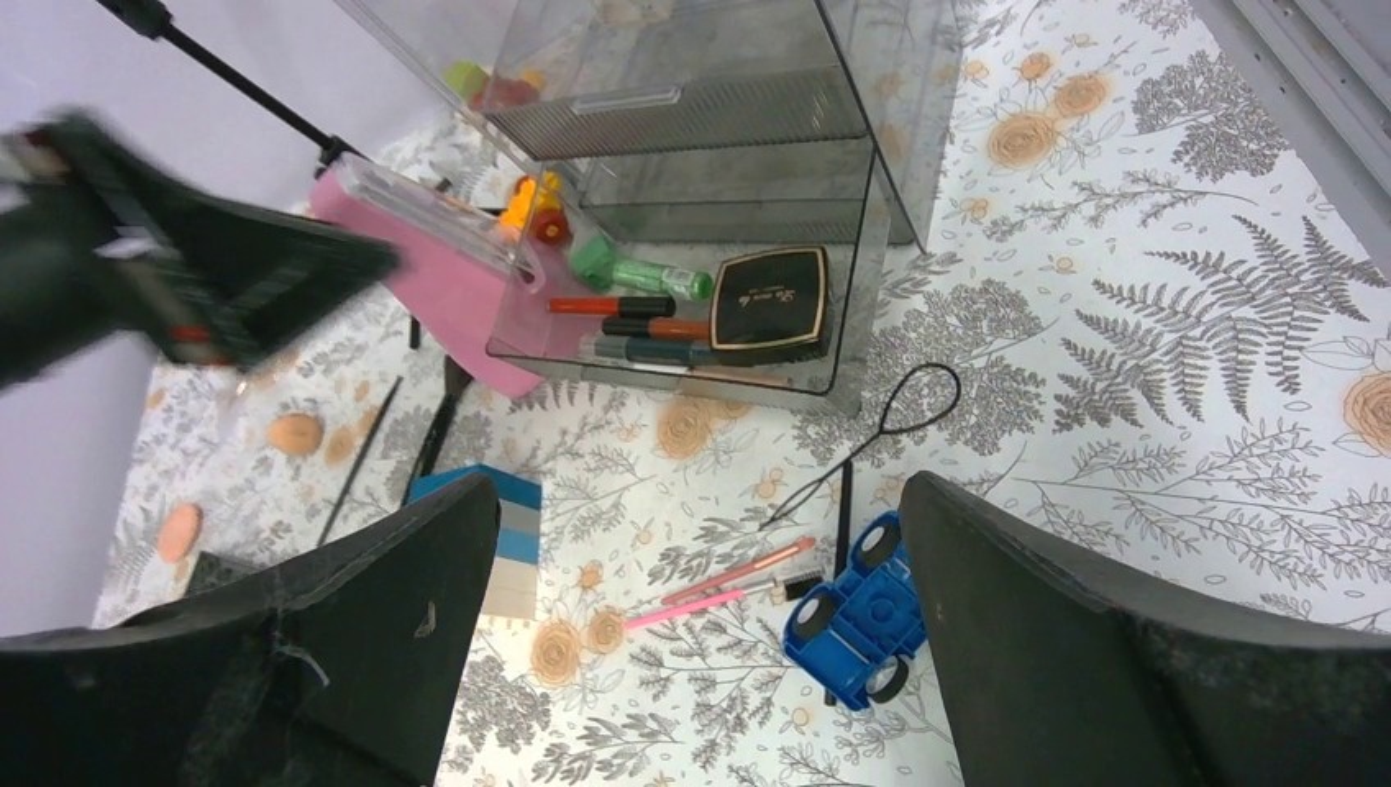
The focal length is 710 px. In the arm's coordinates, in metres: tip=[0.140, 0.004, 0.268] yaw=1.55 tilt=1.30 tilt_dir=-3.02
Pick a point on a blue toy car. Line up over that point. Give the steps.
Blue toy car: at (852, 632)
Spot straight below the gripper: (941, 608)
Error right in the picture ≈ -0.037 m
Error up in the picture ≈ -0.012 m
Picture right, in the arm's axes = (cos(yaw), sin(yaw)) = (cos(1.55), sin(1.55)) = (0.021, 1.000)
Picture up, in the arm's axes = (-sin(yaw), cos(yaw)) = (-1.000, 0.021)
Move = error right × picture right + error up × picture up = -0.037 × (0.021, 1.000) + (-0.012) × (-1.000, 0.021) = (0.011, -0.037) m
Goal = tip + move = (0.140, 0.004) + (0.011, -0.037) = (0.151, -0.033) m
Length of the move = √(0.011² + (-0.037)²) = 0.039 m
Lined up before moving (within 0.02 m)? 0.039 ≥ 0.02, so no
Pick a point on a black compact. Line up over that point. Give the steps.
Black compact: at (770, 312)
Spot straight below the gripper: (941, 608)
Error right in the picture ≈ -0.056 m
Error up in the picture ≈ 0.151 m
Picture right, in the arm's axes = (cos(yaw), sin(yaw)) = (cos(1.55), sin(1.55)) = (0.021, 1.000)
Picture up, in the arm's axes = (-sin(yaw), cos(yaw)) = (-1.000, 0.021)
Move = error right × picture right + error up × picture up = -0.056 × (0.021, 1.000) + 0.151 × (-1.000, 0.021) = (-0.152, -0.053) m
Goal = tip + move = (0.140, 0.004) + (-0.152, -0.053) = (-0.012, -0.049) m
Length of the move = √((-0.152)² + (-0.053)²) = 0.161 m
Lined up before moving (within 0.02 m)? 0.161 ≥ 0.02, so no
